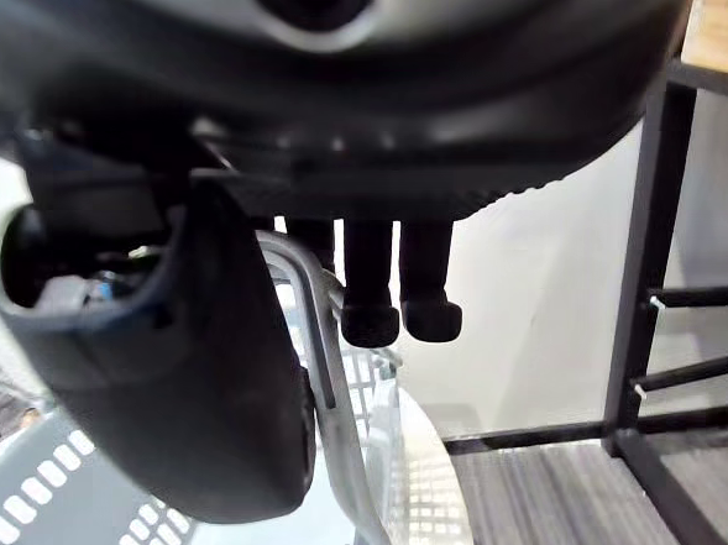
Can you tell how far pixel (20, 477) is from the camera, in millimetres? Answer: about 235 millimetres
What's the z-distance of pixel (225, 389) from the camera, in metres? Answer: about 0.076 metres
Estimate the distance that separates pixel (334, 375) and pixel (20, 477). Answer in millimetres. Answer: about 259 millimetres
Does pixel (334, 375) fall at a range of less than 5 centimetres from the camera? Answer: no
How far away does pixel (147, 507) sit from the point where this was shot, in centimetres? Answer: about 27.8 centimetres
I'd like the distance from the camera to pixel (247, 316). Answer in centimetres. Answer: about 7.7 centimetres
